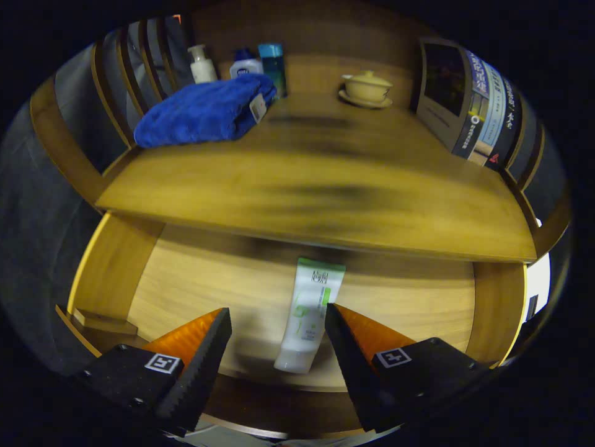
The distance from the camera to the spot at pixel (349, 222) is 5.6 inches.
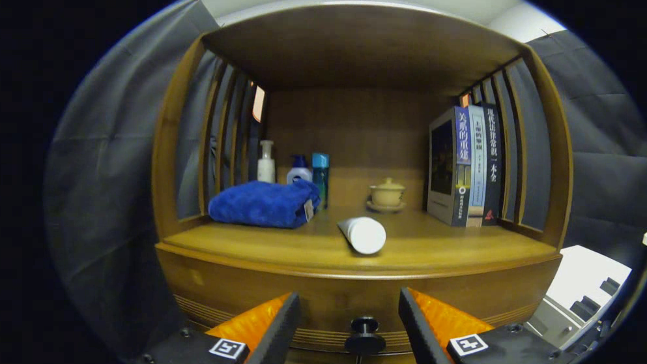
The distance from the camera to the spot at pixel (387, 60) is 14.6 inches.
